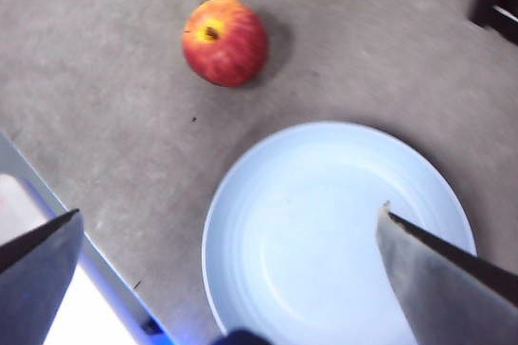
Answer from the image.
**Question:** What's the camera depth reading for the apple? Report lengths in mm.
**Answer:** About 345 mm from the camera.

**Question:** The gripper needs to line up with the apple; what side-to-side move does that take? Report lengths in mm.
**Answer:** Should be 7 mm to the left.

